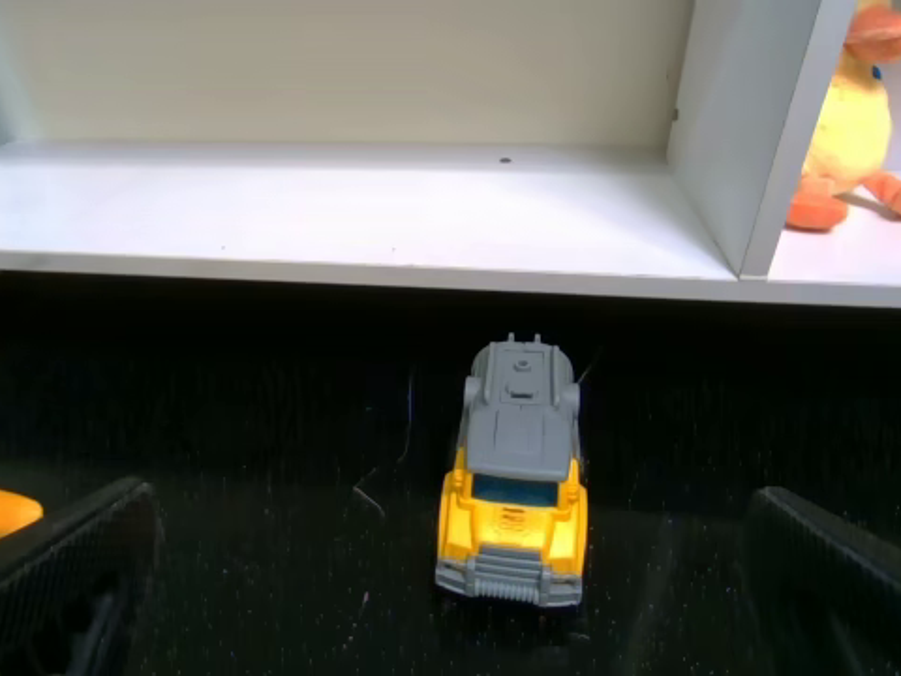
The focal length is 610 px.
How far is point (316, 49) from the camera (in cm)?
42.7
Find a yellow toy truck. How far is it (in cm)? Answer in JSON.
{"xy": [515, 500], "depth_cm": 23.2}
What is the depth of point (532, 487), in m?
0.23
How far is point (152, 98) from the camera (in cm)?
46.4
